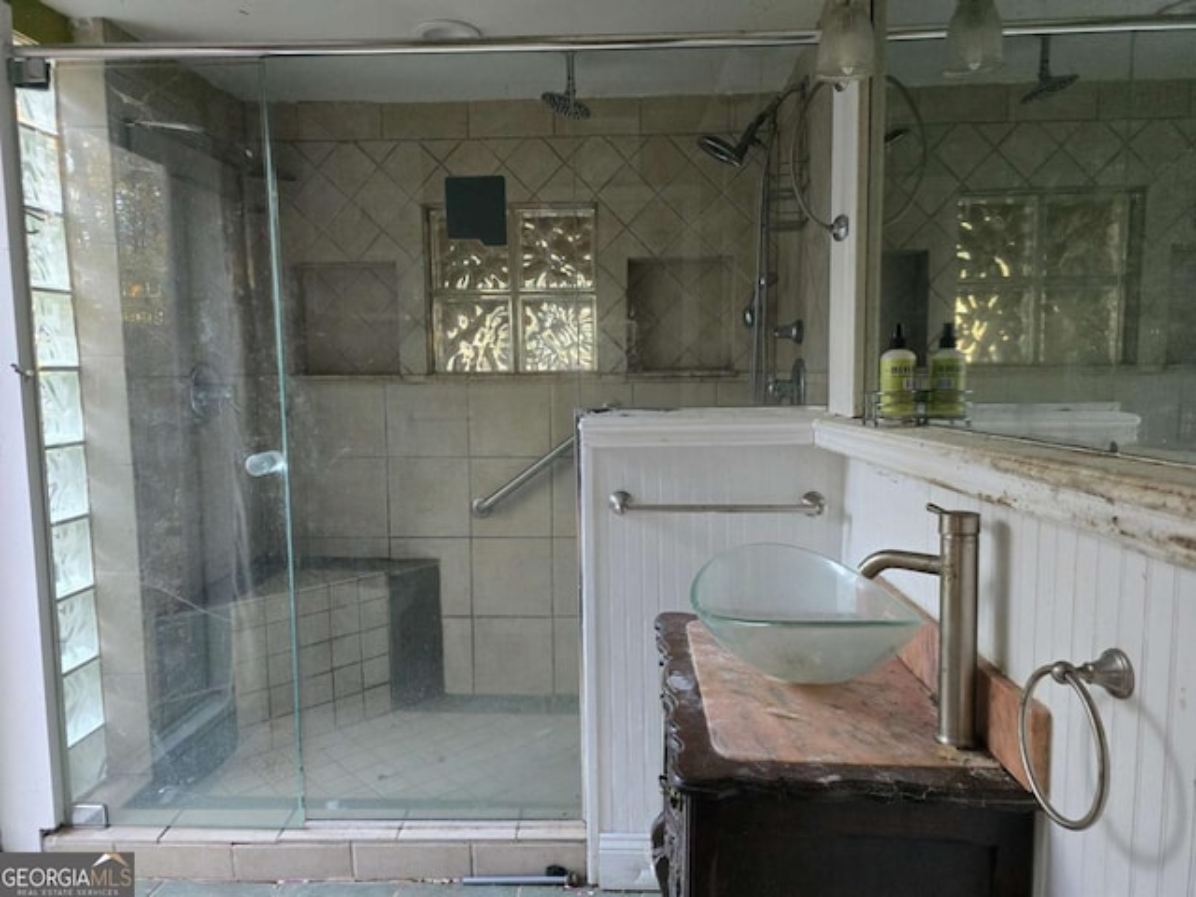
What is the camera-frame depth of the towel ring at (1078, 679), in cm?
58.7
